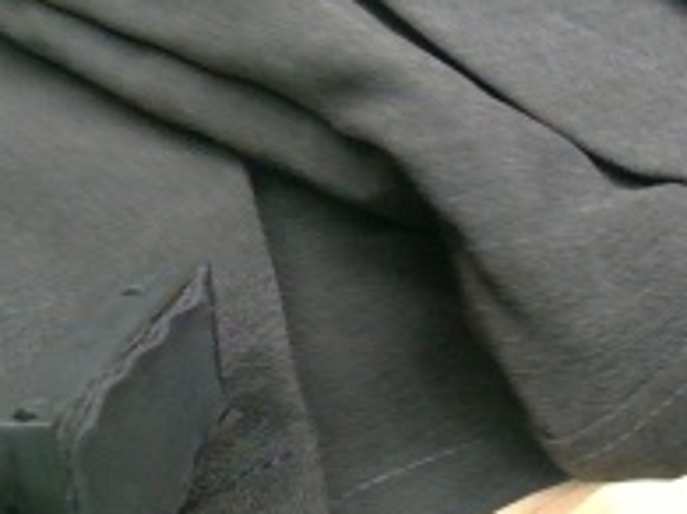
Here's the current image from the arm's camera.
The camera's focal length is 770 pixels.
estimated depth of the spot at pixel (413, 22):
17.7 cm
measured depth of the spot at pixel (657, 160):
15.4 cm
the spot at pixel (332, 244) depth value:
16.3 cm
